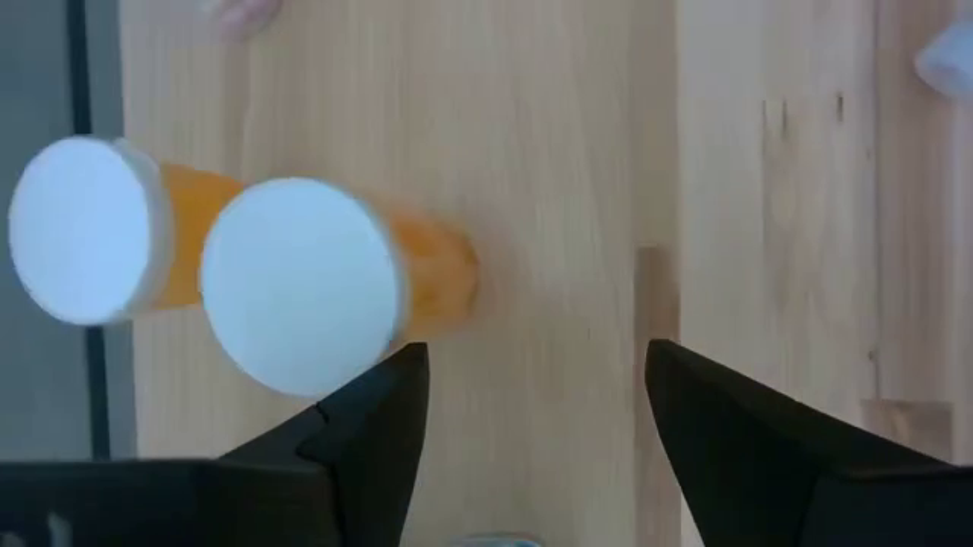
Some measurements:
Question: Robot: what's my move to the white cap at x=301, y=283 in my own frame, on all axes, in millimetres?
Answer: left: 48 mm, up: 21 mm, back: 4 mm

